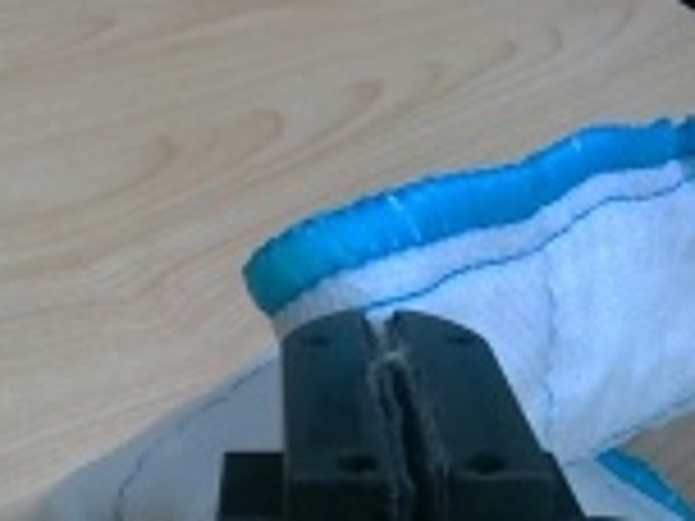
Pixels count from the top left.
From the viewpoint, the surface at [646, 271] is farther than the cloth seen at [550, 285] by approximately 22 mm.
The surface at [464, 47] appears at a camera distance of 397 mm.
The surface at [514, 454] lies at roughly 80 mm from the camera.
The cloth seen at [550, 285] and the surface at [61, 354] are 126 mm apart.
Of the two, the surface at [422, 244] and the surface at [61, 354], the one nearest the camera is the surface at [422, 244].
A string stretched from the surface at [482, 505] to the surface at [514, 454] would measure 6 mm.
Of the pair the surface at [171, 340] and the surface at [482, 505], the one farther out is the surface at [171, 340].
